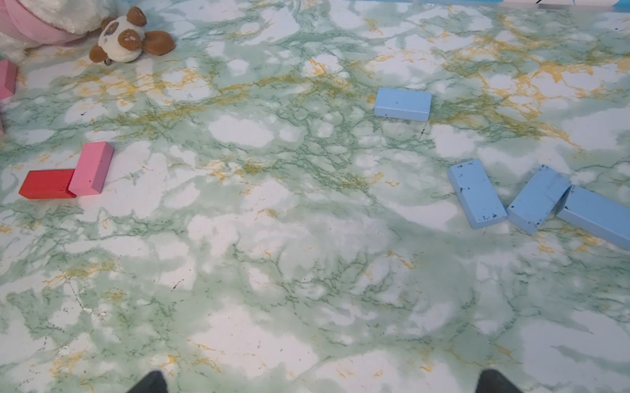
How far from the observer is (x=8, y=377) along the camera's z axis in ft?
0.92

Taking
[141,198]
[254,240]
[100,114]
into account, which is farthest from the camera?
[100,114]

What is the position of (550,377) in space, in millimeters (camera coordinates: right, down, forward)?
(179, 129, 243)

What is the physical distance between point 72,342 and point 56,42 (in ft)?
1.35

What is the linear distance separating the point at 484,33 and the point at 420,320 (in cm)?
35.5

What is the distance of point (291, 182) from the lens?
34.7 centimetres

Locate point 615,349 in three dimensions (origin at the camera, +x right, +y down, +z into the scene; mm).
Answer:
(233, 112, 248)

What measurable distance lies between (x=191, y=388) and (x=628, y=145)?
46.8 cm

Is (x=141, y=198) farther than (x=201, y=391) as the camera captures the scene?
Yes

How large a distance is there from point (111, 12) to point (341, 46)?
1.105 feet

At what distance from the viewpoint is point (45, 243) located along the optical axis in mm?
341

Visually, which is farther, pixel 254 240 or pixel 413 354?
pixel 254 240

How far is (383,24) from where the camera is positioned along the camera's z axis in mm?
451

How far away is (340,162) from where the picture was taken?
1.154ft

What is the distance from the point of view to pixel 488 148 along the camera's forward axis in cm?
34.2

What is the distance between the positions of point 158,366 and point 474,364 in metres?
0.26

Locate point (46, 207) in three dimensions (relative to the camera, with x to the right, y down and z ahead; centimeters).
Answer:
(-30.4, 1.2, 36.4)

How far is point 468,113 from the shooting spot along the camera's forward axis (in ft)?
1.20

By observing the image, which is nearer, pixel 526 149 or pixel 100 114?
pixel 526 149

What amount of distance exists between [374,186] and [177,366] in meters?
0.24

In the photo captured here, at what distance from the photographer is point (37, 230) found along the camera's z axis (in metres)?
0.35

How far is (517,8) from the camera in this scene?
0.44m

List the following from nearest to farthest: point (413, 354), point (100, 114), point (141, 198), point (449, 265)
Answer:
point (413, 354)
point (449, 265)
point (141, 198)
point (100, 114)
